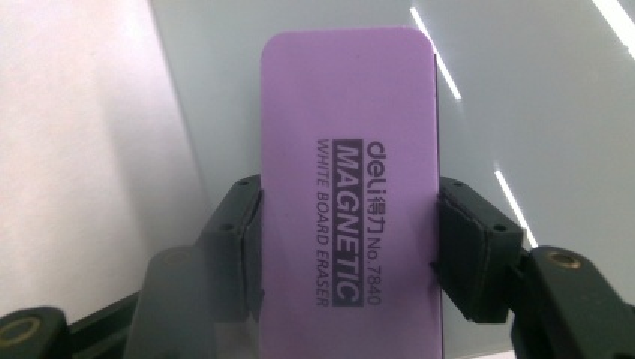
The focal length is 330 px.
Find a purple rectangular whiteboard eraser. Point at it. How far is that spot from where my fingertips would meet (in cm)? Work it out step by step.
Where the fingertips would meet: pixel (342, 204), depth ≈ 11.2 cm
Purple rectangular whiteboard eraser: pixel (351, 301), depth ≈ 7.7 cm
Forward = object depth − fingertip depth = 7.7 − 11.2 = -3.5 cm
Right of the fingertips ≈ -0.1 cm
Down from the fingertips ≈ 2.1 cm
Straight-line distance = √(forward² + right² + down²) = √((-3.5)² + (-0.1)² + 2.1²) = 4.1 cm
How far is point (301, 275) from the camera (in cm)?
7.8
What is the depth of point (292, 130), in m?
0.080
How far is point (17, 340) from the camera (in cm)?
4.9
